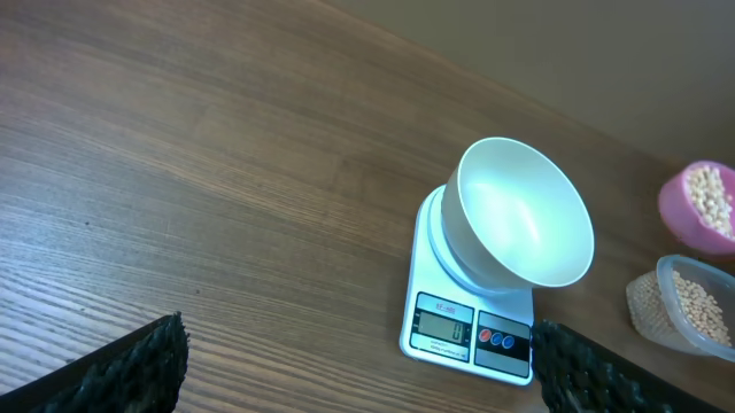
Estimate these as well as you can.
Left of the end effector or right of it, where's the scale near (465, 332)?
Right
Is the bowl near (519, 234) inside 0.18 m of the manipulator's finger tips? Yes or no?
No
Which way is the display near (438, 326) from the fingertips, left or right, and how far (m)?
Right by 0.069 m
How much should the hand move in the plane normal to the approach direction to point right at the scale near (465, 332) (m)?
Right by 0.099 m, then down by 0.208 m
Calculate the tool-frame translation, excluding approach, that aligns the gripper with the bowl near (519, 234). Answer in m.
Right by 0.176 m, then down by 0.148 m
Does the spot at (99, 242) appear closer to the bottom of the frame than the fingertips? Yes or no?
No
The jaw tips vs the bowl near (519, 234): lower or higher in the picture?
Lower
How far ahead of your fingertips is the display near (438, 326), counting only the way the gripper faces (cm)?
20.9 cm
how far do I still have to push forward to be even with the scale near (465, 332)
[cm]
21.3 cm
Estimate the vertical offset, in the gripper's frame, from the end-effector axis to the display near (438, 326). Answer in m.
Down by 0.197 m
